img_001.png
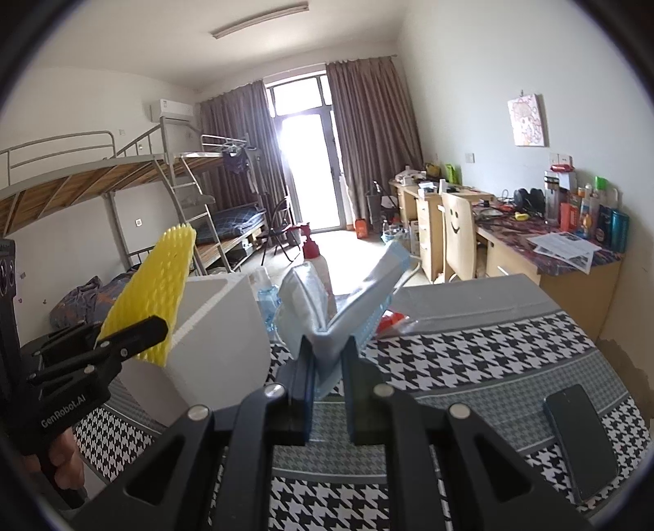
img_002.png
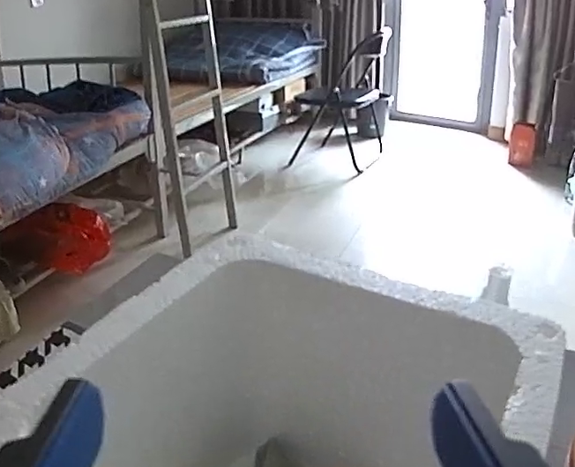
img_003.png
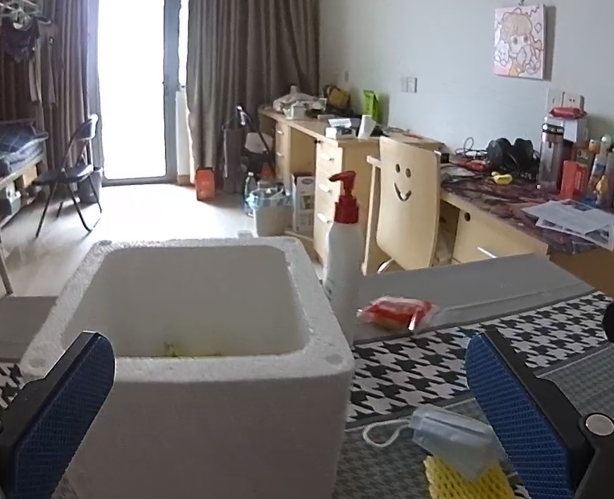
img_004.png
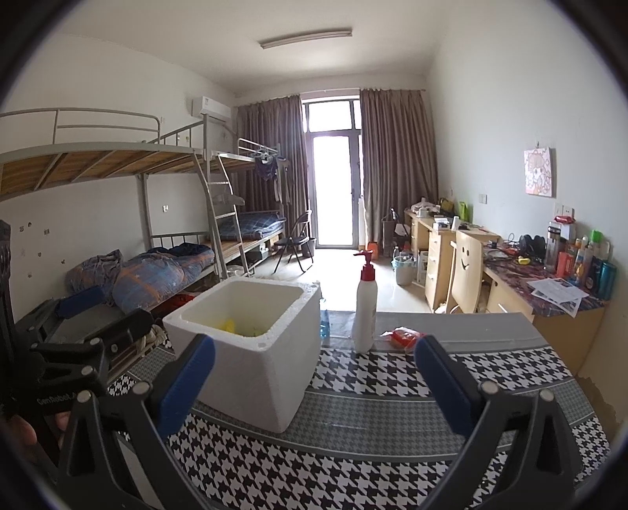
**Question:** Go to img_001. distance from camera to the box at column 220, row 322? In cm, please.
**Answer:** Roughly 25 cm from the viewpoint.

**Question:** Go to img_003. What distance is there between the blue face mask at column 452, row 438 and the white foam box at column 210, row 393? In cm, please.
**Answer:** Estimated: 21 cm.

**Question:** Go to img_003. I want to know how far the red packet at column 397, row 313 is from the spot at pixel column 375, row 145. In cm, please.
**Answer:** About 149 cm.

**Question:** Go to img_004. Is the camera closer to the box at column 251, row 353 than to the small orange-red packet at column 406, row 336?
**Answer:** Yes.

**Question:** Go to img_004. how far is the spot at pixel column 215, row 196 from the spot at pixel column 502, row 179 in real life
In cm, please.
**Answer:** It's about 254 cm.

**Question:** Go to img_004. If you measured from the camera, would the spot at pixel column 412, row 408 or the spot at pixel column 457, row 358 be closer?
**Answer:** The spot at pixel column 412, row 408, it seems.

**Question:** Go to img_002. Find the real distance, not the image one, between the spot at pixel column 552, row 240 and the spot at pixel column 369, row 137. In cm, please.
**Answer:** About 147 cm.

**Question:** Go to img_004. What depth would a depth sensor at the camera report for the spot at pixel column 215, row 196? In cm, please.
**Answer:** It's 211 cm away.

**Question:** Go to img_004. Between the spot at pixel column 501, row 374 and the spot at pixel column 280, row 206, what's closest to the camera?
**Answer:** The spot at pixel column 501, row 374, by the look of it.

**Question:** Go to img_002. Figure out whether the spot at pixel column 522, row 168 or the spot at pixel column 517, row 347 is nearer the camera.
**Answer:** The spot at pixel column 517, row 347 is nearer.

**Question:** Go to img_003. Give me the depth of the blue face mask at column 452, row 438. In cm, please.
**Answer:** 30 cm, roughly.

